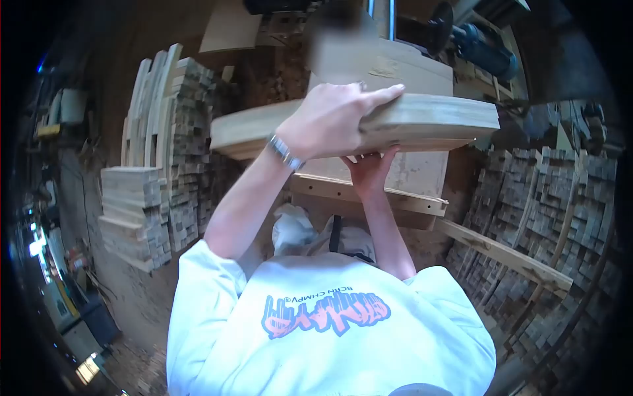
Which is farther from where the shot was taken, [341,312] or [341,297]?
[341,297]

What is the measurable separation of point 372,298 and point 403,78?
0.573 m

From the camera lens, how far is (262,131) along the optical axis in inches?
10.15

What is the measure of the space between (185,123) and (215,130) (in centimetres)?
72.1

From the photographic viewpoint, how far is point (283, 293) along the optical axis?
0.320m

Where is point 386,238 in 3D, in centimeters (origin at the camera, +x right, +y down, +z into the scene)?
(13.5, 7.9, 40.0)

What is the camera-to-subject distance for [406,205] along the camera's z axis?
532mm

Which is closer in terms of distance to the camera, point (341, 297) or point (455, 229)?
point (341, 297)

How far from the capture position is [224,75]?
1.062 meters

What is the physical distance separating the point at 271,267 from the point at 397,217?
37.6 cm

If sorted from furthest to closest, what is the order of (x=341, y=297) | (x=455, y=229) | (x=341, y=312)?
(x=455, y=229) → (x=341, y=297) → (x=341, y=312)

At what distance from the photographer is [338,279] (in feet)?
1.152

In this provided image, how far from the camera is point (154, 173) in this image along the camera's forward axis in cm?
60.2

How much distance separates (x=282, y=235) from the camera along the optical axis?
2.415ft

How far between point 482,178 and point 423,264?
0.786 meters

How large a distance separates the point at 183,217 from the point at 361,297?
3.087 feet

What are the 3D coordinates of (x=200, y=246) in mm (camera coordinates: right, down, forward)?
(-170, 65, 244)

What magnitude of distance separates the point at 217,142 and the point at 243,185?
0.099m

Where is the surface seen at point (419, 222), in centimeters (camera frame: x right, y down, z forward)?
(30.0, 6.6, 56.6)

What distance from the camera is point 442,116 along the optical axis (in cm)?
23.2

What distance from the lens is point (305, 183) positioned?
52.6cm

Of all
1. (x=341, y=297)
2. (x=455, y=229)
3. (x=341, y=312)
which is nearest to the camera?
(x=341, y=312)
